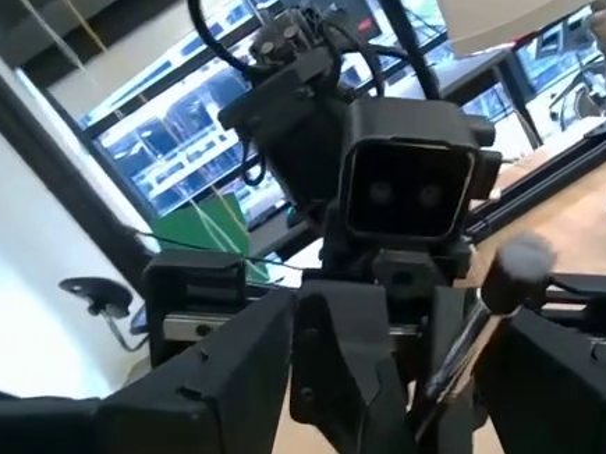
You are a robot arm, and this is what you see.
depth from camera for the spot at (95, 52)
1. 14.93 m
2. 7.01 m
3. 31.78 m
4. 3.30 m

4

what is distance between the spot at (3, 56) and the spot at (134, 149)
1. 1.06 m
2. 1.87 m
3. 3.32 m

1

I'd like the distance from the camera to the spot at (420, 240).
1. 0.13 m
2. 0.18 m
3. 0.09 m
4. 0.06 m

2

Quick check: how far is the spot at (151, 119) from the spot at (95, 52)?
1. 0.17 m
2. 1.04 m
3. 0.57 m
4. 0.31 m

3

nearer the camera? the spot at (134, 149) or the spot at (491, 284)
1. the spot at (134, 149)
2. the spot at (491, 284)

2

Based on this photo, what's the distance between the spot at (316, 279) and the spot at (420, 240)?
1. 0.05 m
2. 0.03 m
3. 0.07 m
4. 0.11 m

1

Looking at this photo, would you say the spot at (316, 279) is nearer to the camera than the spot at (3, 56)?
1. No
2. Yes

2

